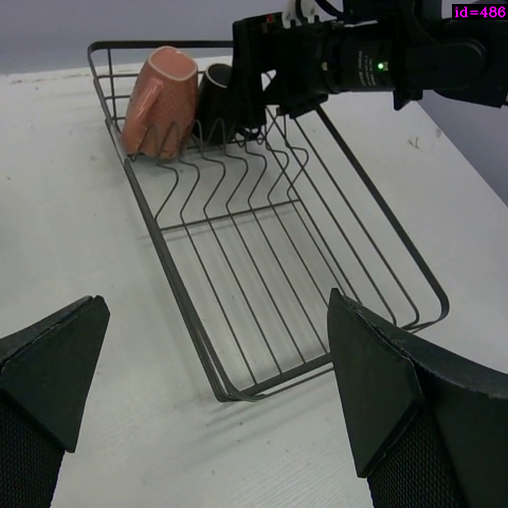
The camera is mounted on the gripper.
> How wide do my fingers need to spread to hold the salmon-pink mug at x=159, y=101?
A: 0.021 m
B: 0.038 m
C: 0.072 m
C: 0.072 m
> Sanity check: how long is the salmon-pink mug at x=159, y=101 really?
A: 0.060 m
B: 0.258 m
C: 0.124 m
C: 0.124 m
